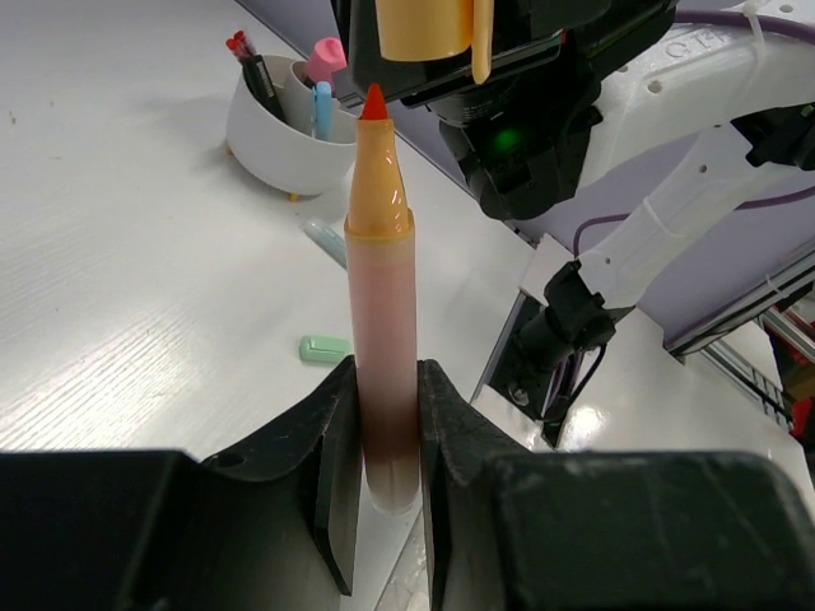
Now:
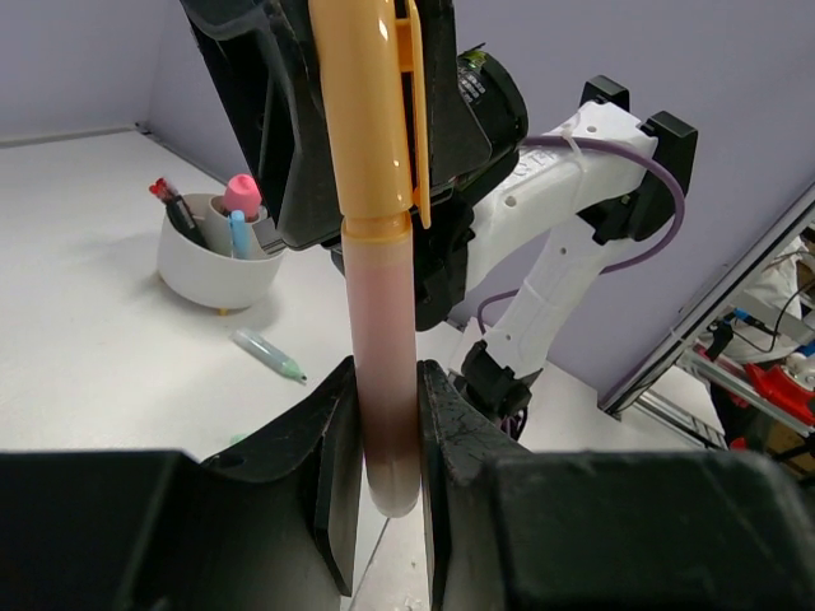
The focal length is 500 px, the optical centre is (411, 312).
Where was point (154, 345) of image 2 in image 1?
[223, 226]
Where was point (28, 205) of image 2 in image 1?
[88, 48]
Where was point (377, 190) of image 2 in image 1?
moved
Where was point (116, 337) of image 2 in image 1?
[184, 213]
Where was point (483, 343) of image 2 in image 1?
[577, 263]
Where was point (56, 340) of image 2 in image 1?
[123, 208]
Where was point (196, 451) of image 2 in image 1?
[265, 346]
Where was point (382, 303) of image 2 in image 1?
moved
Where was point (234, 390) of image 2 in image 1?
[304, 285]
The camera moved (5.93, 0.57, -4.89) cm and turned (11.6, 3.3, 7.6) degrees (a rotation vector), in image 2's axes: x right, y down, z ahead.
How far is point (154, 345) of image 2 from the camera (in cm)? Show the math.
In image 1: (223, 226)
Lens distortion: small
With the camera's turn undone = (223, 226) rotated by (-11.6, -3.3, -7.6) degrees = (188, 355)
Parallax in x = 188 - 154 = 34 px
Pixels from centre = 188 - 411 = -223 px
Depth = (focal length * move right - pixels from centre * move ahead) / parallax = (500 * 5.93 - (-223) * (-4.89)) / 34 = (2965 - 1090.47) / 34 = 1874.53 / 34 = 55.1 cm
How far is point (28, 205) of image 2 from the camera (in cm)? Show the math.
In image 1: (88, 48)
Lens distortion: small
With the camera's turn undone = (88, 48) rotated by (-11.6, -3.3, -7.6) degrees = (47, 202)
Parallax in x = 47 - 28 = 19 px
Pixels from centre = 47 - 411 = -364 px
Depth = (focal length * move right - pixels from centre * move ahead) / parallax = (500 * 5.93 - (-364) * (-4.89)) / 19 = (2965 - 1779.96) / 19 = 1185.04 / 19 = 62.4 cm
